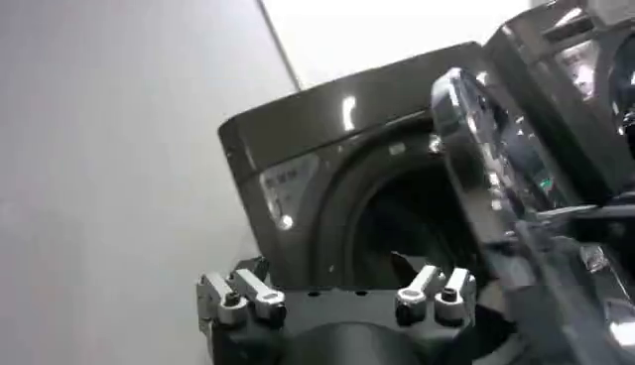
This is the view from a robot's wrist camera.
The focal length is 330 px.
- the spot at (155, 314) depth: 125.4 centimeters
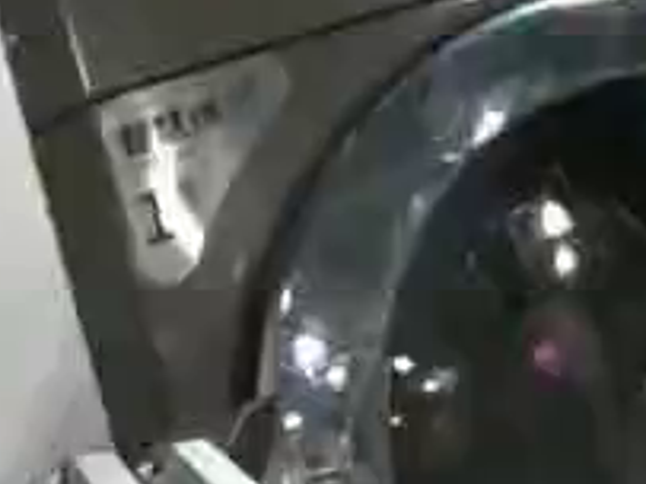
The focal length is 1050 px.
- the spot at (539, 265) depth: 68.6 centimeters
